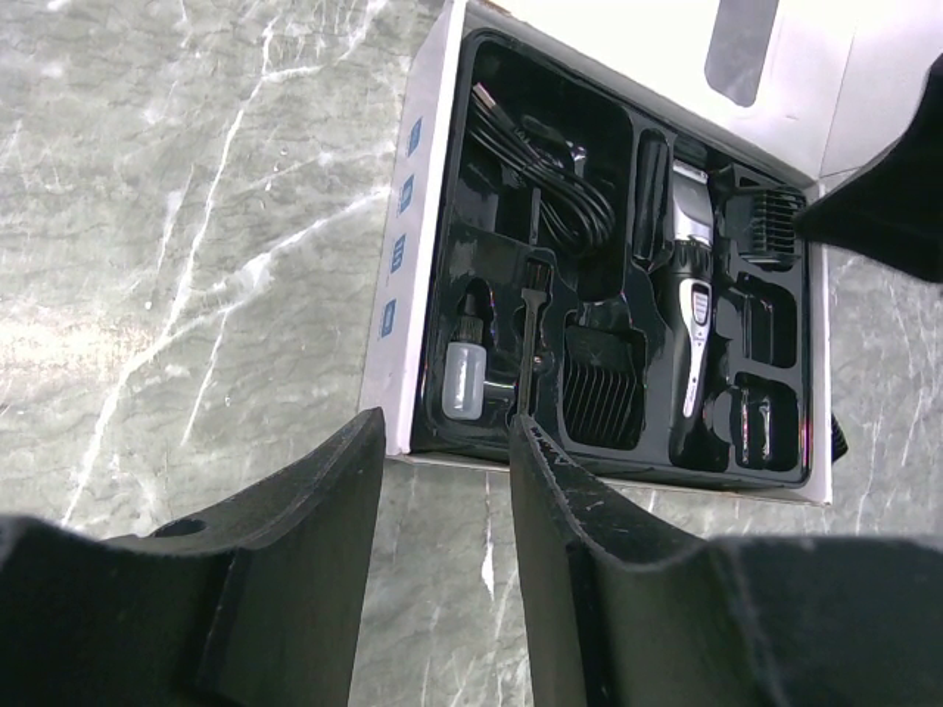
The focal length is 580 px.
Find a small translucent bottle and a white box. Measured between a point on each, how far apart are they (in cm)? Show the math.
Small translucent bottle: pixel (466, 357), depth ≈ 24.2 cm
White box: pixel (784, 136), depth ≈ 35.3 cm
Offset in the image plane ≈ 23.9 cm
Depth offset = 35.3 - 24.2 = 11.1 cm
Distance = √(offset in the image plane² + depth offset²) = √(23.9² + 11.1²) = 26.4 cm
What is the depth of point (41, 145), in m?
0.23
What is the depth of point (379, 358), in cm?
25.5
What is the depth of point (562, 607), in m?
0.07
